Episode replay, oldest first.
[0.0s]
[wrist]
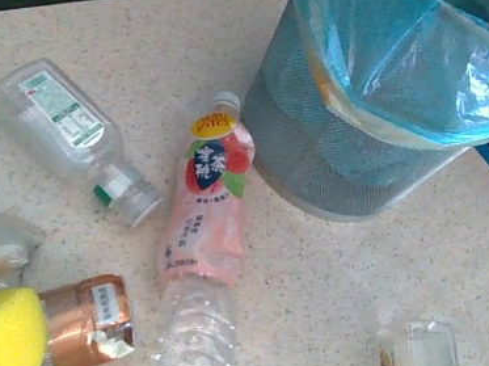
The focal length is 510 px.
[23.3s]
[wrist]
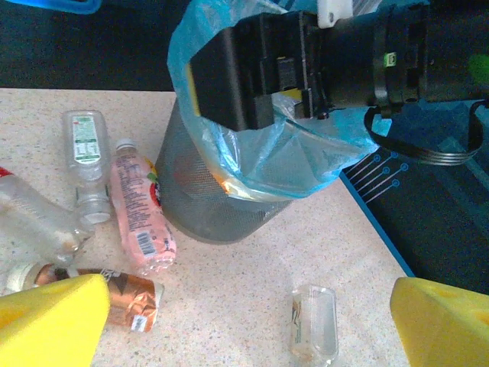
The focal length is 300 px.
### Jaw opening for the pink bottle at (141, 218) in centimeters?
Looks like 5.9 centimetres.

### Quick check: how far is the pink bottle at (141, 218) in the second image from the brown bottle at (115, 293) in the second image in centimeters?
Approximately 10.0 centimetres.

